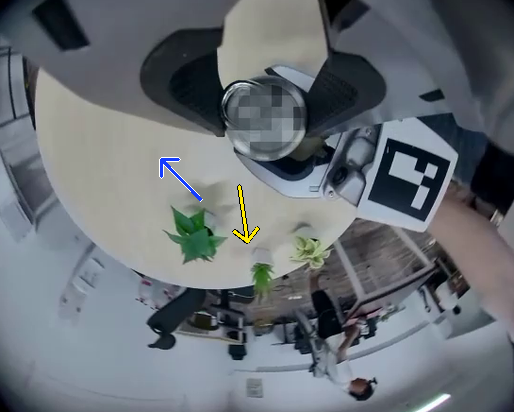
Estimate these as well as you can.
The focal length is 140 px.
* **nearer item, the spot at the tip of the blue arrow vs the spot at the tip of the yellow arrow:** spot at the tip of the blue arrow
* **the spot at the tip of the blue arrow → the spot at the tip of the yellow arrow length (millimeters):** 252
